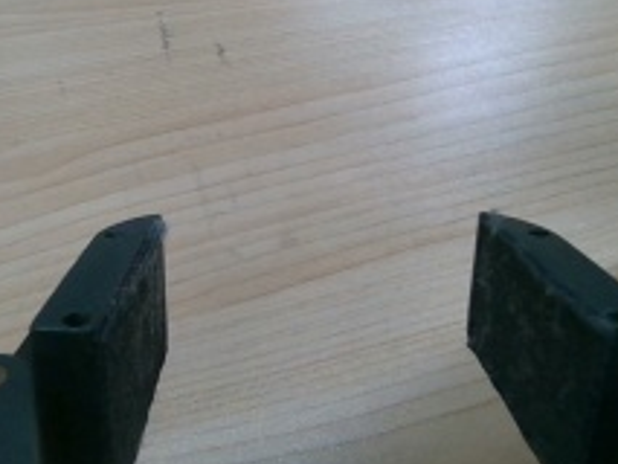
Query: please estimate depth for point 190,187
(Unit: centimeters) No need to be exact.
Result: 20 cm.
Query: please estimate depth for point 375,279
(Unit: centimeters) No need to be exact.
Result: It's 18 cm away.
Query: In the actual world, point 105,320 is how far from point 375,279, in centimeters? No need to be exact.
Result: About 12 cm.
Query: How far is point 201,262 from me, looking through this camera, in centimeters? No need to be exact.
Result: That's 18 cm.
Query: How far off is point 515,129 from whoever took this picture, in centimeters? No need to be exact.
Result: 22 cm.
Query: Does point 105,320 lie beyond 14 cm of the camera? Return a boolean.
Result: False
